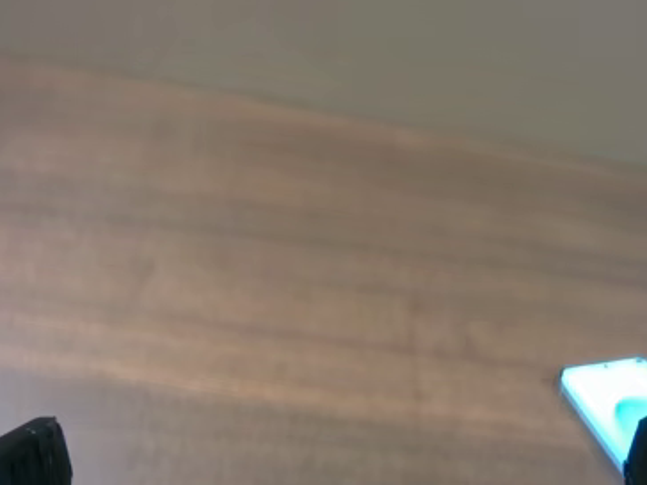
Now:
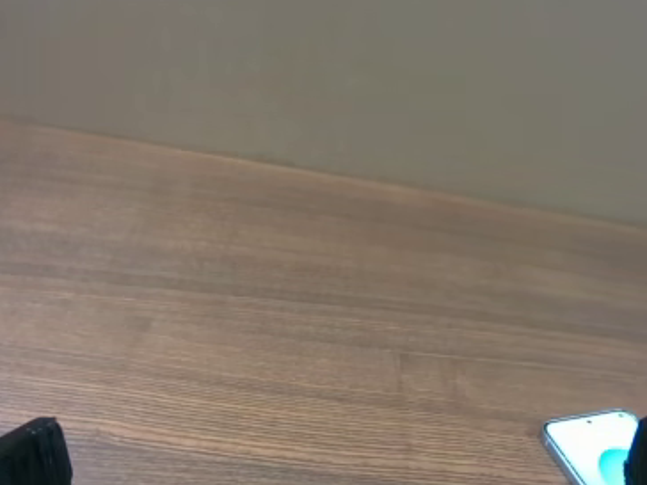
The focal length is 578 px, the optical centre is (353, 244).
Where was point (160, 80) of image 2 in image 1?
[162, 16]
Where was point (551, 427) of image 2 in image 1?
[567, 373]
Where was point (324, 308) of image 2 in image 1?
[333, 252]
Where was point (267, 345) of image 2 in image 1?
[274, 289]
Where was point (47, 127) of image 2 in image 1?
[45, 65]
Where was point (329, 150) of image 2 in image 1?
[338, 92]
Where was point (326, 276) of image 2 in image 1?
[334, 220]
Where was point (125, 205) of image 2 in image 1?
[127, 145]
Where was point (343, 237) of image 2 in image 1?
[353, 181]
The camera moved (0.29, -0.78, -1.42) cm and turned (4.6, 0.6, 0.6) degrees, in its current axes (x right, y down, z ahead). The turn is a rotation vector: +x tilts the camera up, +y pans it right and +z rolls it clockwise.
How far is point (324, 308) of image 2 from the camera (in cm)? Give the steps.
Same point in image 1: (333, 252)
Lens distortion: small
Corrected for the turn = (333, 252) rotated by (-4.6, -0.6, -0.6) degrees = (327, 299)
Disparity in y = 299 - 308 = -9 px, too small to triangulate
Estimated depth ≈ 41.5 cm
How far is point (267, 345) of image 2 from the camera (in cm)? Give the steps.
Same point in image 1: (274, 289)
Lens distortion: small
Corrected for the turn = (274, 289) rotated by (-4.6, -0.6, -0.6) degrees = (268, 337)
Disparity in y = 337 - 345 = -8 px, too small to triangulate
Estimated depth ≈ 36.9 cm
